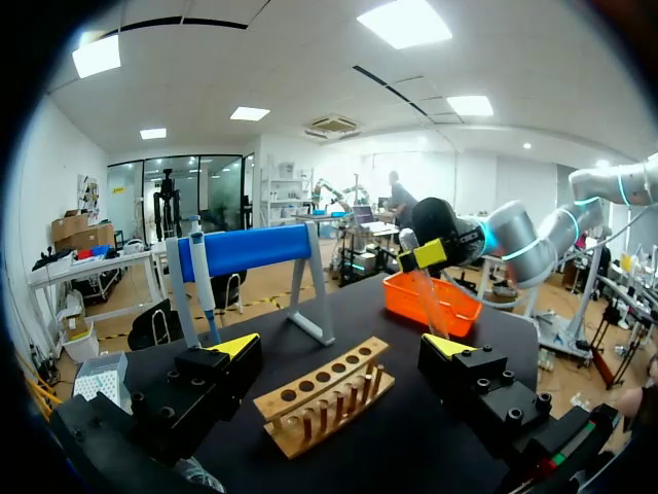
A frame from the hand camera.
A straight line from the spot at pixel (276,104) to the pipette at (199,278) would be 3.6 m long.
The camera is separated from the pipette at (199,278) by 0.3 m.
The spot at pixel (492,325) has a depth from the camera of 0.5 m.
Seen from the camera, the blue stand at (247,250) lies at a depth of 0.4 m.
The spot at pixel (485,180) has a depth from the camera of 3.9 m.
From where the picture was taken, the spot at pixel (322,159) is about 5.4 m away.
